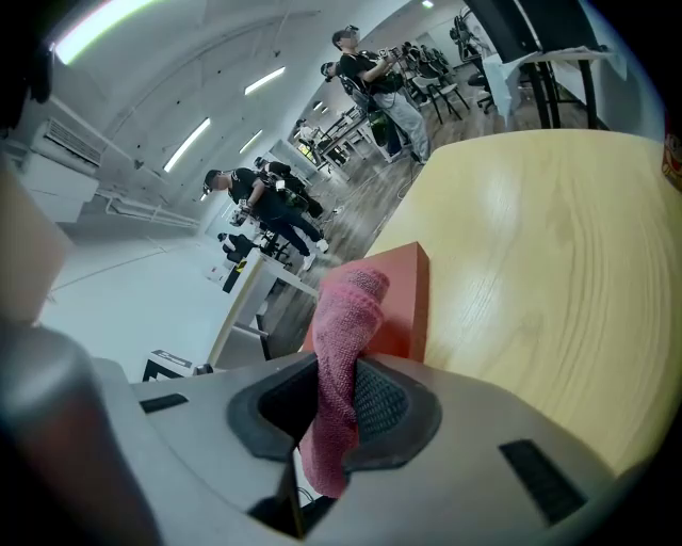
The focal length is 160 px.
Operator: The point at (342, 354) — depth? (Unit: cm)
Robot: About 8.2 cm
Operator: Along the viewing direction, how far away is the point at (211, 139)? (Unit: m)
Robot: About 3.269 m
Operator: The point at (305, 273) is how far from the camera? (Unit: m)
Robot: About 2.163 m
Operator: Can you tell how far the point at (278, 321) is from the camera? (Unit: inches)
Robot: About 79.5 in
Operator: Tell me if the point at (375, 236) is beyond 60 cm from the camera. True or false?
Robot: True
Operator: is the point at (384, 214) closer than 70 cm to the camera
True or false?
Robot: False
